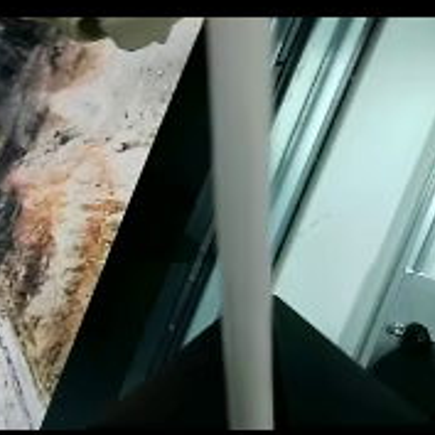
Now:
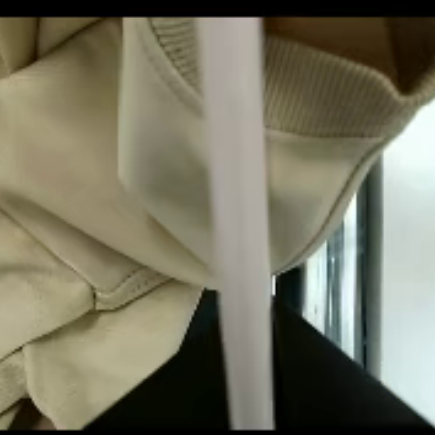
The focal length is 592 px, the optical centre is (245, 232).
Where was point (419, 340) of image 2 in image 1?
[393, 76]
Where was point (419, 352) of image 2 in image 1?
[389, 85]
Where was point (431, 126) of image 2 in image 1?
out of view
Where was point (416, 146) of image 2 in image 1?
out of view
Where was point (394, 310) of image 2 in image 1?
[382, 46]
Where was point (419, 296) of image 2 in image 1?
[406, 42]
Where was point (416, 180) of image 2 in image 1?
out of view
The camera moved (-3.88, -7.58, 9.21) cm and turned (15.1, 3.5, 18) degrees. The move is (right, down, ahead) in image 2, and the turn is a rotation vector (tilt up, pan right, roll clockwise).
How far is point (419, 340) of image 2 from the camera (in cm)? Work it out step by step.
Same point in image 1: (393, 76)
Lens distortion: small
With the camera's turn undone = (393, 76) rotated by (-15.1, -3.5, -18) degrees = (322, 204)
Shift in y = 204 − 340 = -136 px
Pixels from centre = 204 − 232 = -28 px
Depth = (focal length × move down − pixels from centre × move ahead) / shift = (592 × (-7.58) − (-28) × 9.21) / (-136) = (-4487.36 − (-257.88)) / (-136) = -4229.48 / (-136) = 31.1 cm
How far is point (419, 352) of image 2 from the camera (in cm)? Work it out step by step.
Same point in image 1: (389, 85)
Lens distortion: small
With the camera's turn undone = (389, 85) rotated by (-15.1, -3.5, -18) degrees = (321, 213)
Shift in y = 213 − 352 = -139 px
Pixels from centre = 213 − 232 = -19 px
Depth = (focal length × move down − pixels from centre × move ahead) / shift = (592 × (-7.58) − (-19) × 9.21) / (-139) = (-4487.36 − (-174.99)) / (-139) = -4312.37 / (-139) = 31.0 cm
